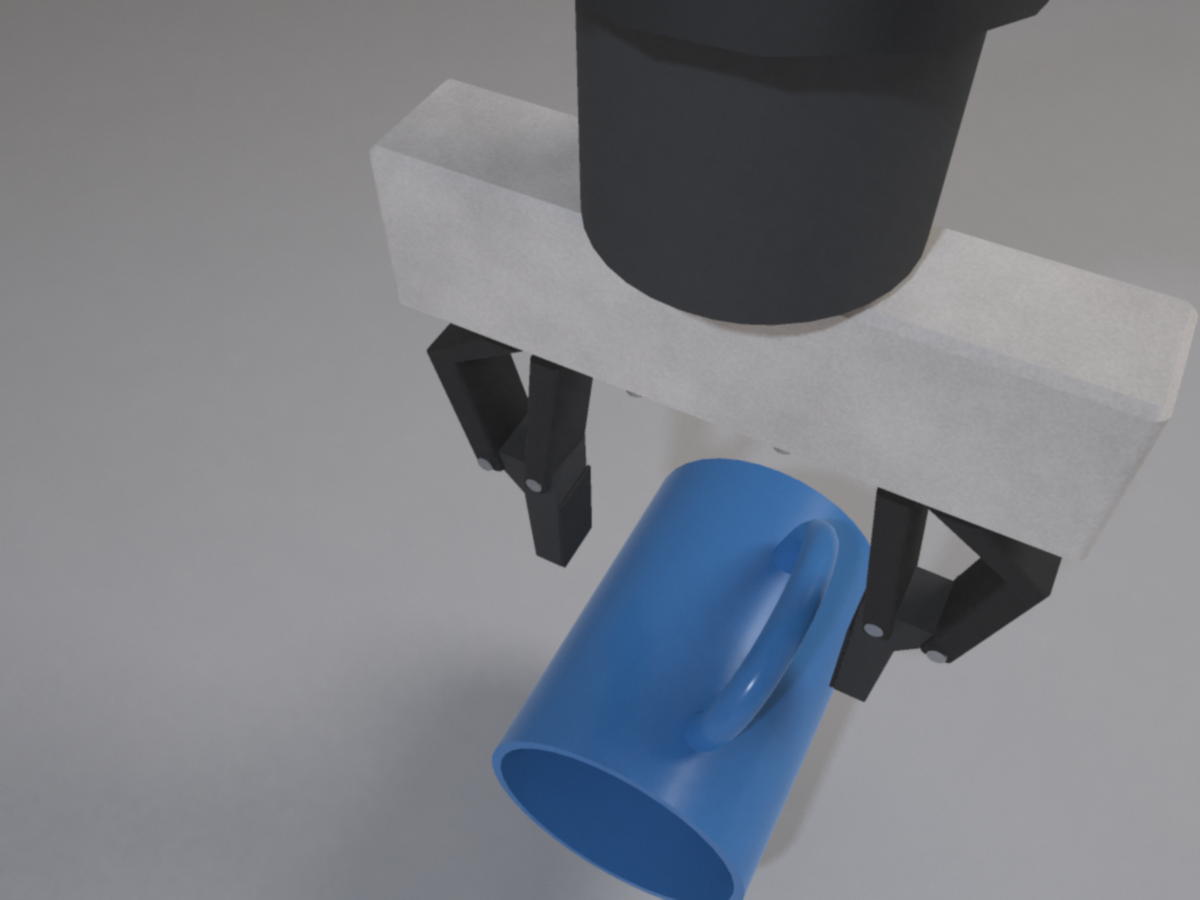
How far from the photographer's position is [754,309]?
177 mm

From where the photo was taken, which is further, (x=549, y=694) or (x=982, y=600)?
(x=549, y=694)

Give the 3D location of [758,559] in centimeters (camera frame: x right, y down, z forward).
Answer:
(4.6, 3.2, 31.8)

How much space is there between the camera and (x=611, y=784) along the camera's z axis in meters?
0.351

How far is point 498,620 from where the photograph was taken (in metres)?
0.467

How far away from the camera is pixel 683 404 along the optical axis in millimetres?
225

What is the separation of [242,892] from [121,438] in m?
0.288

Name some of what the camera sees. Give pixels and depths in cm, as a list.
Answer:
- mug (675,666): 29.5 cm

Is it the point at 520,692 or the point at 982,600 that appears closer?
the point at 982,600

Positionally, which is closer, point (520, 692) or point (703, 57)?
point (703, 57)

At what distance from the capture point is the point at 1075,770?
15.97 inches

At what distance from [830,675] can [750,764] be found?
4.6 centimetres

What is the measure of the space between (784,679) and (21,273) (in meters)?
0.624

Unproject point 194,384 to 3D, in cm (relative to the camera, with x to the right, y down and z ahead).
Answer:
(-22.8, -3.7, 61.2)

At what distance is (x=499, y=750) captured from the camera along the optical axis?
30.7 cm

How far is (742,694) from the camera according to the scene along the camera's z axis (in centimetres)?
26.4

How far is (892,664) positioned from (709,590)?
17.0cm

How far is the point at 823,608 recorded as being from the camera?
321mm
